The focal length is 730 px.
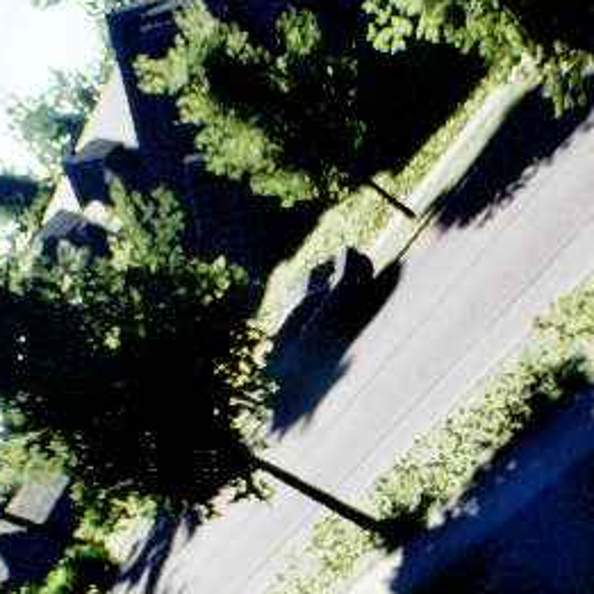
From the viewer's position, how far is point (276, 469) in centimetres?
1037

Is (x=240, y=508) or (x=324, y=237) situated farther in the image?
(x=324, y=237)

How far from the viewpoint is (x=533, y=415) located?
26.8 ft

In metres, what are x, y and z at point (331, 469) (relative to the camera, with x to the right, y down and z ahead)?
(0.69, 3.43, 14.23)

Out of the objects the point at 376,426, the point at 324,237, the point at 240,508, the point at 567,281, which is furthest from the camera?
the point at 324,237

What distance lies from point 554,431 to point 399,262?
1171 cm

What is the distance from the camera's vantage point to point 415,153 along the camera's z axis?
25011 millimetres

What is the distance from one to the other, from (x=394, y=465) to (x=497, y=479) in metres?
3.02

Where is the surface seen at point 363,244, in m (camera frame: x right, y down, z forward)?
(2.28, -1.61, 24.67)

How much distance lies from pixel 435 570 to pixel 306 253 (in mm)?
23892

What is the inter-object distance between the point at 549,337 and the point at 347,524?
4674mm

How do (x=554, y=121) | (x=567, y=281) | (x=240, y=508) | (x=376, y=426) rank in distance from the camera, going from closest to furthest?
(x=567, y=281) → (x=376, y=426) → (x=554, y=121) → (x=240, y=508)

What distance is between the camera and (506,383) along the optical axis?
30.9ft

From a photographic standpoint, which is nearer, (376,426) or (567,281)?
(567,281)

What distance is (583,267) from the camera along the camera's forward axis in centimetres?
975

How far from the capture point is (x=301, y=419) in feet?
61.3

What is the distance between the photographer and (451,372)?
11693 millimetres

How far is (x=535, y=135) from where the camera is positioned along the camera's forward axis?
15.1 metres

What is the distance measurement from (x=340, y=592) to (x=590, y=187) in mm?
7199

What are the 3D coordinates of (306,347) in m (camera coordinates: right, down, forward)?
(0.31, 1.38, 19.71)

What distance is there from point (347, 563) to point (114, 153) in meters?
33.0

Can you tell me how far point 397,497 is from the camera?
34.1ft

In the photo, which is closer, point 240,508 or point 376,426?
point 376,426
